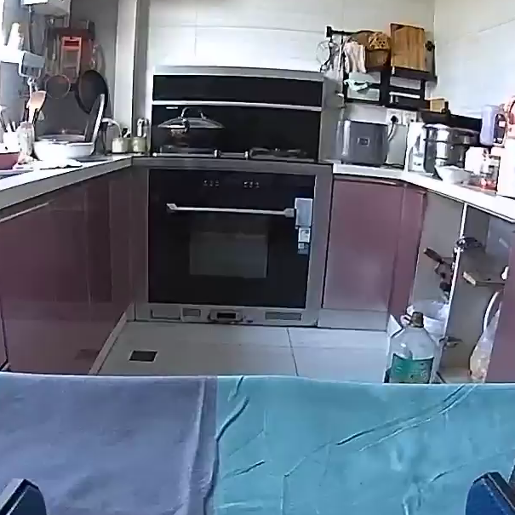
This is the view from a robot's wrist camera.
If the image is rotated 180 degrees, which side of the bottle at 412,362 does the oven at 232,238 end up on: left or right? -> Right
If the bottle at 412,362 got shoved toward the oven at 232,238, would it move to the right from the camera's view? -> No
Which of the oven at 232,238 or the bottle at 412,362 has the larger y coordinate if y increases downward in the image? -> The bottle
